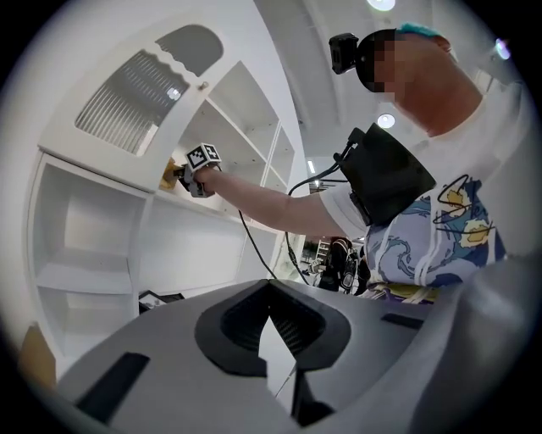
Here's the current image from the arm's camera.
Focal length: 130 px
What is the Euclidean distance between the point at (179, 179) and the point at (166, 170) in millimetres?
The direct distance between the point at (179, 179) and the point at (166, 170) works out to 58 millimeters.
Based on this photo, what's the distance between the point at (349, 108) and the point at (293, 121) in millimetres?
A string stretched from the point at (349, 108) to the point at (293, 121) would measure 3298 millimeters.
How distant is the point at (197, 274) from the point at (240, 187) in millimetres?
The direct distance between the point at (240, 187) and the point at (197, 274) works out to 574 millimeters.
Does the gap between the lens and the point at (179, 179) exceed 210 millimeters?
yes
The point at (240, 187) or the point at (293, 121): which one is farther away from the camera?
Given the point at (240, 187) and the point at (293, 121), the farther one from the lens is the point at (293, 121).
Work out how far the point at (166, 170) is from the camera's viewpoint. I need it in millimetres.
The scene depth at the point at (166, 170) is 354 millimeters.
